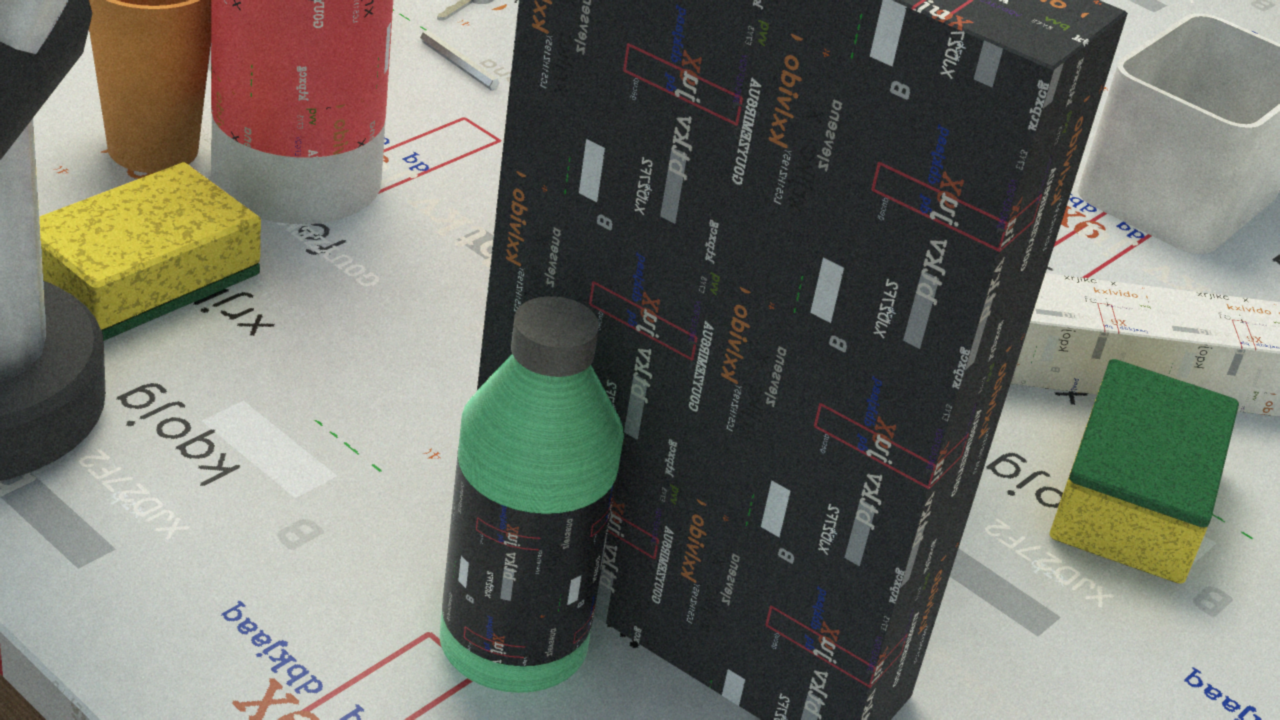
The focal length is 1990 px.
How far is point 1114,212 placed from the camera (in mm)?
1115

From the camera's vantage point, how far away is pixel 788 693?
76.4 cm

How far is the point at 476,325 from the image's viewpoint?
95.8 centimetres

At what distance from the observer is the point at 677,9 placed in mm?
648

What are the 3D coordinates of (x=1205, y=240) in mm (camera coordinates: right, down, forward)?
(311, -66, 1092)

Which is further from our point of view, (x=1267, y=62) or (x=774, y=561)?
(x=1267, y=62)

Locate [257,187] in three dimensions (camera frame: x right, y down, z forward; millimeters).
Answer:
(-191, -86, 994)

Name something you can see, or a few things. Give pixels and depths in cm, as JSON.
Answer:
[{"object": "sponge", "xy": [1146, 471], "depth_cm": 87.2}]

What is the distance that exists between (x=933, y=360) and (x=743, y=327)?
0.245 ft

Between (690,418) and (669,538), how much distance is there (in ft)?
0.20

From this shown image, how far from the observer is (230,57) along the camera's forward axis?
0.96 m

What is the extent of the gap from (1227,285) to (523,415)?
0.52 meters

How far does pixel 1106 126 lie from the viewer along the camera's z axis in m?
1.10

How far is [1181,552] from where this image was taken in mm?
866

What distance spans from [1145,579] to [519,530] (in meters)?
0.31

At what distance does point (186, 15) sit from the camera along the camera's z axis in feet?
3.17

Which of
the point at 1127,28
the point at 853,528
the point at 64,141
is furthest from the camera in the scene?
the point at 1127,28

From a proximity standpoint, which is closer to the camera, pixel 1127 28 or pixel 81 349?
pixel 81 349
